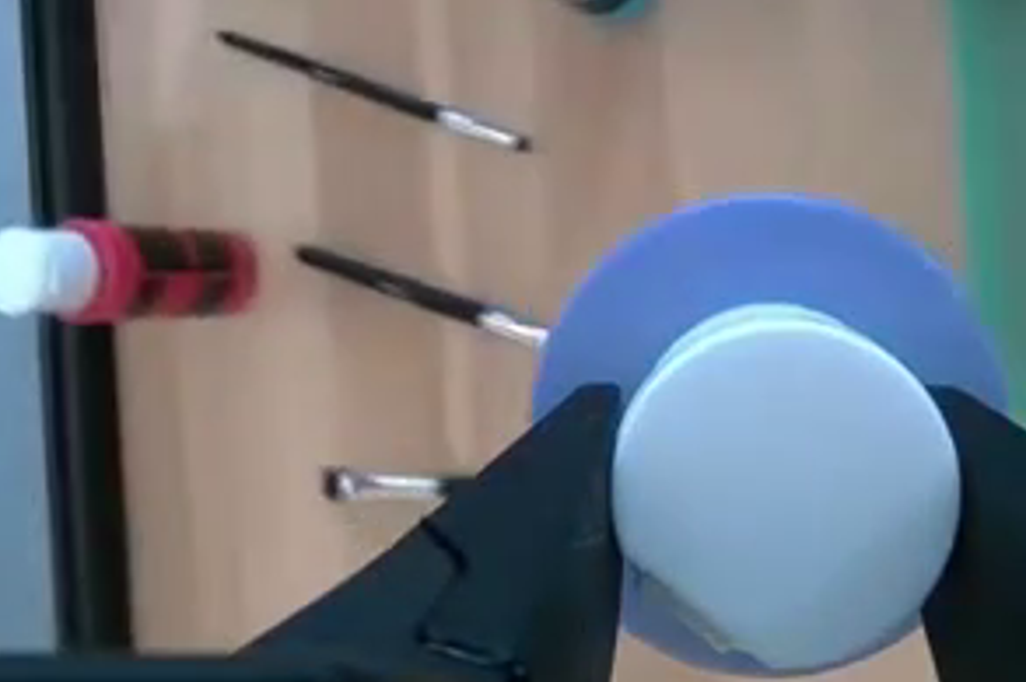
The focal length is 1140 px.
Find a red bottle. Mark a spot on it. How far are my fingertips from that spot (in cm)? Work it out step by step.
Where the fingertips would meet: at (759, 437), depth ≈ 11.0 cm
Red bottle: at (89, 274), depth ≈ 36.1 cm
Forward = object depth - fingertip depth = 36.1 - 11.0 = 25.1 cm
Right of the fingertips ≈ -19.1 cm
Down from the fingertips ≈ -0.8 cm
Total distance = √(forward² + right² + down²) = √(25.1² + (-19.1)² + (-0.8)²) = 31.6 cm
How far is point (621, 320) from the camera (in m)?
0.11
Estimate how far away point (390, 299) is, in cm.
41.9
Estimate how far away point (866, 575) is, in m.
0.09
